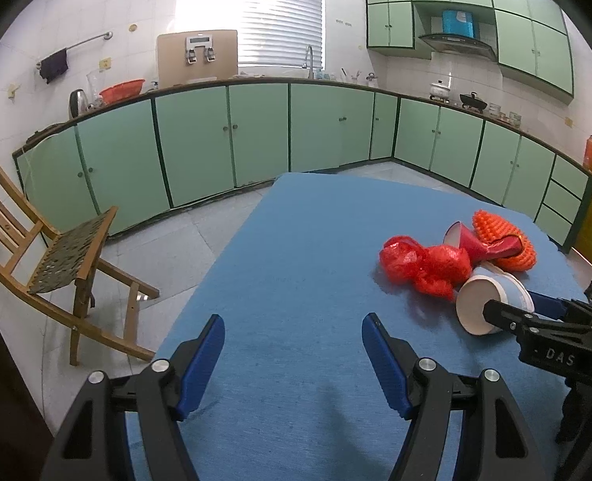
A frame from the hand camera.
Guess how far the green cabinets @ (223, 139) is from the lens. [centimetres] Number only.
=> 130.9
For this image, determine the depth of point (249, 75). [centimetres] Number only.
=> 131.8
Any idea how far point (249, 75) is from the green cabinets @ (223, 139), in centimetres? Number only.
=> 51.6
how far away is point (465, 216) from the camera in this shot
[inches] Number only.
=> 13.3
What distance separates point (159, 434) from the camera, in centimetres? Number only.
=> 3.9
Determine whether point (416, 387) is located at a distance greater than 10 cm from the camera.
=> No
